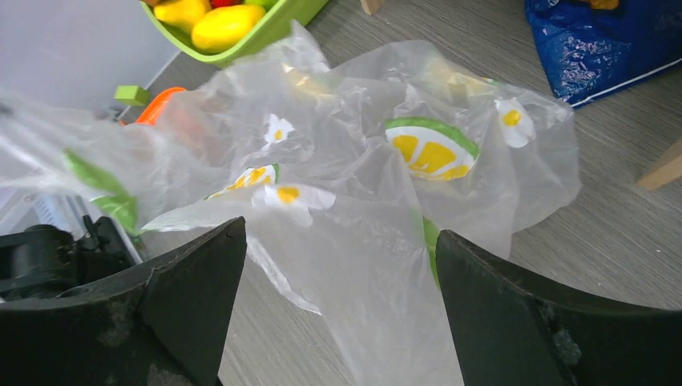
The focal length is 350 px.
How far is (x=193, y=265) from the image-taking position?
10.1cm

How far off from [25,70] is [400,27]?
579 mm

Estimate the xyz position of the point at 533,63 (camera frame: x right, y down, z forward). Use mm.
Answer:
(217, -150, 393)

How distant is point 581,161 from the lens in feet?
1.155

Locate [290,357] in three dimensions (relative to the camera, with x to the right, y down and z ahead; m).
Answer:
(-0.061, 0.189, 0.401)

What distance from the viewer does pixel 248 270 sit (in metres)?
0.448

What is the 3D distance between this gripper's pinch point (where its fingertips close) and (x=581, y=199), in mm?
310

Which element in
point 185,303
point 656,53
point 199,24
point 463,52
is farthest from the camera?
point 199,24

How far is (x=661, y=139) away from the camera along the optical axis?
1.096 ft

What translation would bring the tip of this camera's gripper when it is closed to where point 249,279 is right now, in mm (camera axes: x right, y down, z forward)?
(-116, 92, 294)

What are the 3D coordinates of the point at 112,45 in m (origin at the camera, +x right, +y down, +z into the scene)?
(-0.394, -0.254, 0.587)

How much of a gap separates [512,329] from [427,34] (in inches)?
17.44

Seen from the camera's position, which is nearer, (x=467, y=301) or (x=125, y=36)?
(x=467, y=301)

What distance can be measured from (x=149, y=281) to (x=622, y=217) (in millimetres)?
398

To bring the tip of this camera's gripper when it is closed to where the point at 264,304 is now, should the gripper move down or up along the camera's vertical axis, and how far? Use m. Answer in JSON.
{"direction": "down", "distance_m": 0.119}

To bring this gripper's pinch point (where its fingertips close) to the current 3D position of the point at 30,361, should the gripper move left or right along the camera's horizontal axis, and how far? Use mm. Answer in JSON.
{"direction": "left", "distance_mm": 45}

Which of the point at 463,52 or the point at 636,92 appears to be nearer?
the point at 636,92

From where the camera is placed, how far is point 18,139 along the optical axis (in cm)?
21.4

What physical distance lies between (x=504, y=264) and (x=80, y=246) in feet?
2.052

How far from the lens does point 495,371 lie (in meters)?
0.090

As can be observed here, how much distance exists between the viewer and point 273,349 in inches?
16.15

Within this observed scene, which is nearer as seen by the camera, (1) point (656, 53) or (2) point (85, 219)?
(1) point (656, 53)

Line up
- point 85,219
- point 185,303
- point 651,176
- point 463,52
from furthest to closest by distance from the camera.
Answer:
1. point 85,219
2. point 463,52
3. point 651,176
4. point 185,303

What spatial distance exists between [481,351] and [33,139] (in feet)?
0.898

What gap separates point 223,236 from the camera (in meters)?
0.126

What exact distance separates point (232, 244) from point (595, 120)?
39.1 centimetres

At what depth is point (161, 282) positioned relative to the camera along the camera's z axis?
0.085 meters
